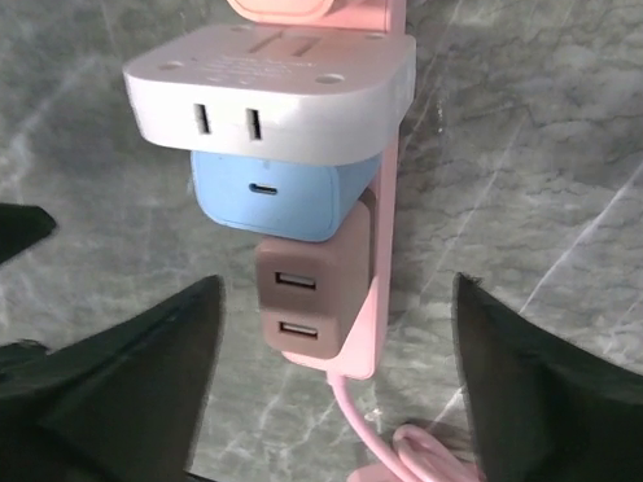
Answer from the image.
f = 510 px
[request] Select the object farther from the gripper's fingertips: the brown charger @ (x=303, y=293) or the broad white adapter @ (x=268, y=86).
[reply] broad white adapter
[request] Tell me if the blue charger @ (x=266, y=196) is up or down from the broad white adapter @ (x=268, y=86) in this photo.
[reply] down
[request] Is moving left what the blue charger @ (x=266, y=196) must do to come in line with the stationary gripper?
[reply] no
